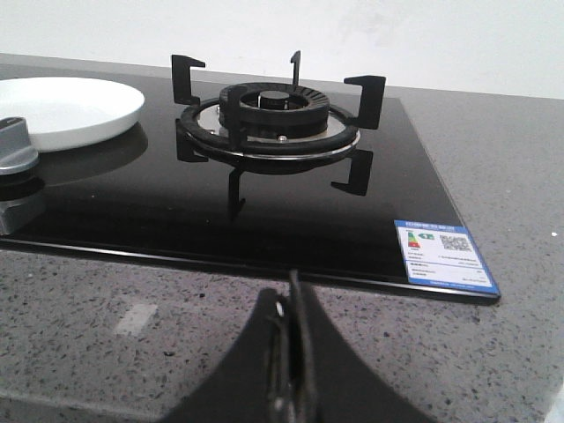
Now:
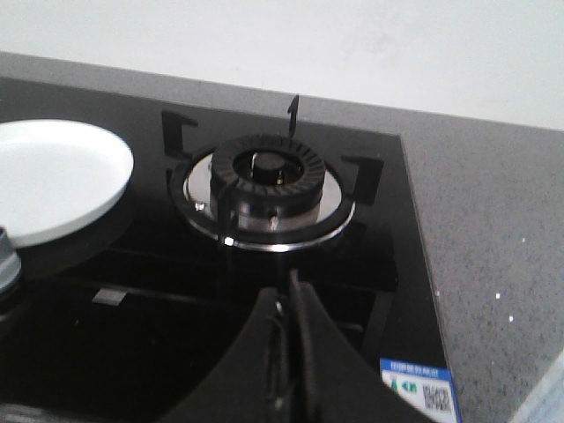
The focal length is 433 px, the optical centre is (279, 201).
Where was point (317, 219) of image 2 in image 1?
[324, 137]
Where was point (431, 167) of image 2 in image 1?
[432, 119]
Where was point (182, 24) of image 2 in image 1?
[189, 16]
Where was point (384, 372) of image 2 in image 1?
[400, 227]
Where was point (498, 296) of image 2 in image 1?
[508, 191]
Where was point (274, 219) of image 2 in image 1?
[282, 137]
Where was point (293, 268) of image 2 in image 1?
[303, 170]
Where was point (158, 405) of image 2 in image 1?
[175, 246]
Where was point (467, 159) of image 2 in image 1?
[466, 113]
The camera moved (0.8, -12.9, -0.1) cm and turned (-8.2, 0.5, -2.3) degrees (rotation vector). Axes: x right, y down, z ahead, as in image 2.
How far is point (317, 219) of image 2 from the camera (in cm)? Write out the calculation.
Same point in image 1: (324, 137)
Lens distortion: small
Without the rotation = (324, 137) rotated by (8.2, -0.5, 2.3) degrees = (325, 74)
Disparity in y = 74 − 219 = -145 px
Pixels from centre = 74 − 201 = -127 px
Depth = (focal length × move down − pixels from centre × move ahead) ÷ disparity = (433 × (-12.9) − (-127) × (-0.1)) ÷ (-145) = (-5585.7 − 12.7) ÷ (-145) = -5598.4 ÷ (-145) = 38.6 cm
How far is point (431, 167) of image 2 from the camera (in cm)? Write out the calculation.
Same point in image 1: (432, 119)
Lens distortion: small
Without the rotation = (432, 119) rotated by (8.2, -0.5, 2.3) degrees = (438, 59)
Disparity in y = 59 − 167 = -108 px
Pixels from centre = 59 − 201 = -142 px
Depth = (focal length × move down − pixels from centre × move ahead) ÷ disparity = (433 × (-12.9) − (-142) × (-0.1)) ÷ (-108) = (-5585.7 − 14.2) ÷ (-108) = -5599.9 ÷ (-108) = 51.9 cm
